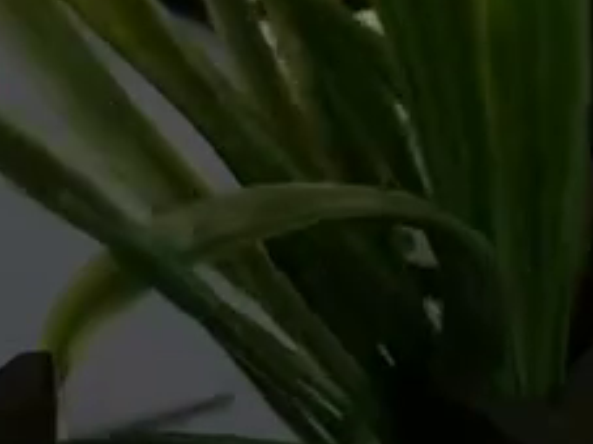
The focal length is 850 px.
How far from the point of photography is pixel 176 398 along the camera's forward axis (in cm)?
45.0

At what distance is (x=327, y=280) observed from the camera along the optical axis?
10.7cm

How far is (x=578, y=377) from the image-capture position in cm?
13.6

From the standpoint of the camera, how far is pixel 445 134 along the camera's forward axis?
4.25 inches

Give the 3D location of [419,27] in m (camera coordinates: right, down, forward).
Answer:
(0.014, -0.022, 0.102)

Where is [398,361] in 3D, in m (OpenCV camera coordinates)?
(0.013, 0.018, 0.112)

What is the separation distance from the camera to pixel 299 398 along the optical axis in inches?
4.50

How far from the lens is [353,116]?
107 mm

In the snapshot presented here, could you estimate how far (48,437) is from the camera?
0.095m

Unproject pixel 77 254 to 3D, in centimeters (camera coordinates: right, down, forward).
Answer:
(-12.9, 1.9, 48.4)

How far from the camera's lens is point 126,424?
42.6cm

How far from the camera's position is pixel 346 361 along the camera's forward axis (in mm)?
111
